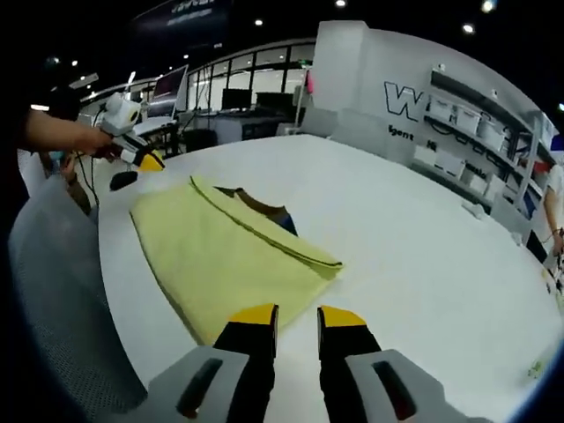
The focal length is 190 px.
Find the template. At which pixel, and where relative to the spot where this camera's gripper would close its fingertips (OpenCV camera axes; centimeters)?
[264, 205], offset (-5.9, -8.1, 19.6)

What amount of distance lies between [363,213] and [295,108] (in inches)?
102.99

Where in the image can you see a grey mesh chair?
(53, 291)

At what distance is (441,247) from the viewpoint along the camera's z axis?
1.021ft

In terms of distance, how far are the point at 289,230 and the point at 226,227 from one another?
0.322 ft

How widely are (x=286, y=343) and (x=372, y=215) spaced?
31.1cm

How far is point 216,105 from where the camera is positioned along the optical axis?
4.544 meters

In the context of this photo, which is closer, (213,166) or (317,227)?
(317,227)

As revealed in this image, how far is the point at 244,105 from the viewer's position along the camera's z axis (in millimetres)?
2687

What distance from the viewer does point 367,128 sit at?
4.487ft

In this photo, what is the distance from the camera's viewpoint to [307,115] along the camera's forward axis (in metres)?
2.358

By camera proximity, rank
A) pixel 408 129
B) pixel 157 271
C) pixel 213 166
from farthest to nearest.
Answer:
pixel 408 129 → pixel 213 166 → pixel 157 271

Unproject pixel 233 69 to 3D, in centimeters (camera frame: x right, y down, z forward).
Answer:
(-163.9, -419.3, 370.1)

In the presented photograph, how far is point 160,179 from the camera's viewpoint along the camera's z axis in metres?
0.405

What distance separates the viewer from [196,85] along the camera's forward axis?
4539 mm

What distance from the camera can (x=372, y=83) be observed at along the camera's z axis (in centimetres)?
191.6

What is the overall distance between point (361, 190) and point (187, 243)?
16.89 inches

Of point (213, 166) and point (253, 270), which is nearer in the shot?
point (253, 270)

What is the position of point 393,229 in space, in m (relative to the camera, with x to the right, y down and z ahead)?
(0.206, 0.018, 0.342)

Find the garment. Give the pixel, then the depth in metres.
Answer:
(225, 251), 0.240 metres
